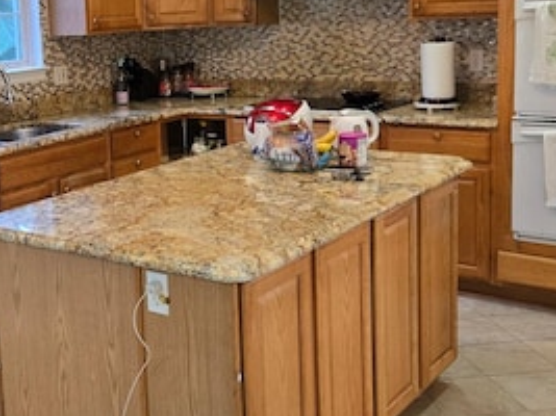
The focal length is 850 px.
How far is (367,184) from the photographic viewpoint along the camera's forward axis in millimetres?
2781

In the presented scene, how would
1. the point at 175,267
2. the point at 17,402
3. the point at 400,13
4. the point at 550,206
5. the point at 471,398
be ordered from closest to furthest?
the point at 175,267 < the point at 17,402 < the point at 471,398 < the point at 550,206 < the point at 400,13

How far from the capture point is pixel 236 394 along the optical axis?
2.09 metres

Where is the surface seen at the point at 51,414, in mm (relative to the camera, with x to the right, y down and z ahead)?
(-659, 603, 2455)

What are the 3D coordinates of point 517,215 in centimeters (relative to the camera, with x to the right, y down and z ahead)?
(105, 2, 411)

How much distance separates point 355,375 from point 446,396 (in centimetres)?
82

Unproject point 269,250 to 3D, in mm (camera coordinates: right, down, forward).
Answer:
(-25, 101, 2103)

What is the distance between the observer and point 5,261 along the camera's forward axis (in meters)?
2.41

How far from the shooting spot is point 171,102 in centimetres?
512

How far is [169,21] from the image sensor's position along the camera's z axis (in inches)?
194

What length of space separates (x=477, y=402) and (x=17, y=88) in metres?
2.80

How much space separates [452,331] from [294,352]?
122 cm

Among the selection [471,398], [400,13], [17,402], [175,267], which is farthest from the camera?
[400,13]

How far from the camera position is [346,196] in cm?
262

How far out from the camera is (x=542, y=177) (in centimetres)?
400

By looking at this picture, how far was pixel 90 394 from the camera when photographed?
235cm

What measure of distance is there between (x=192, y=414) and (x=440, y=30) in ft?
10.2

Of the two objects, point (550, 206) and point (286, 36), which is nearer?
point (550, 206)

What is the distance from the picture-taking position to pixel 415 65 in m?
4.80

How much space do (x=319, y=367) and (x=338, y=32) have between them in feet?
9.63

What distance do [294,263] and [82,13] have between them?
2.80 metres

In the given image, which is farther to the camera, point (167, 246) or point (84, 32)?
point (84, 32)

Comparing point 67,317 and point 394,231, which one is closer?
point 67,317
